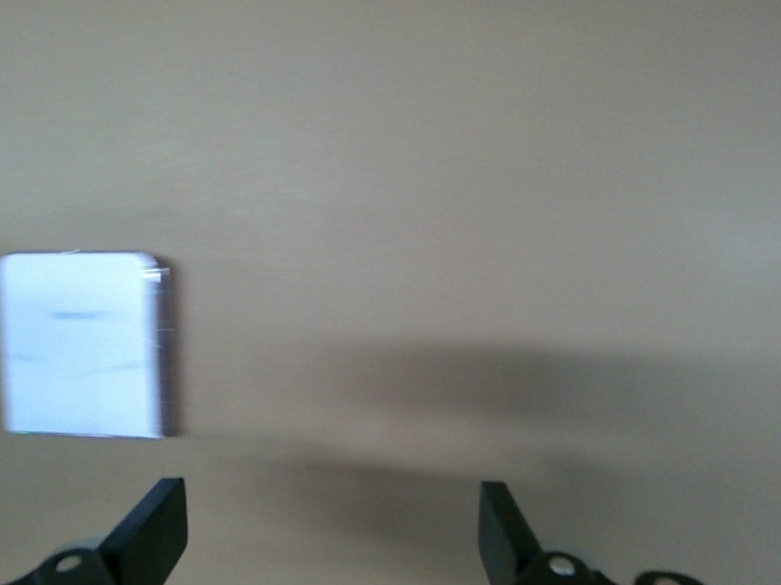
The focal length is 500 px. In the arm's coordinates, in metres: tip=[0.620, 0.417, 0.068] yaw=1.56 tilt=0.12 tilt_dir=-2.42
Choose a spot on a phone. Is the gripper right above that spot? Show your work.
Phone: pixel (85, 326)
Going straight down, the gripper lands at: (359, 432)
Error right in the image ≈ -0.123 m
Error up in the image ≈ 0.053 m
Image right, in the arm's axes = (cos(yaw), sin(yaw)) = (cos(1.56), sin(1.56)) = (0.011, 1.000)
Image up, in the arm's axes = (-sin(yaw), cos(yaw)) = (-1.000, 0.011)
Move = error right · image right + error up · image up = -0.123 · (0.011, 1.000) + 0.053 · (-1.000, 0.011) = (-0.054, -0.122) m
Target = tip + move = (0.620, 0.417) + (-0.054, -0.122) = (0.566, 0.295) m
Length of the move = √((-0.054)² + (-0.122)²) = 0.133 m
Lined up (within 0.02 m)? 0.133 ≥ 0.02, so no
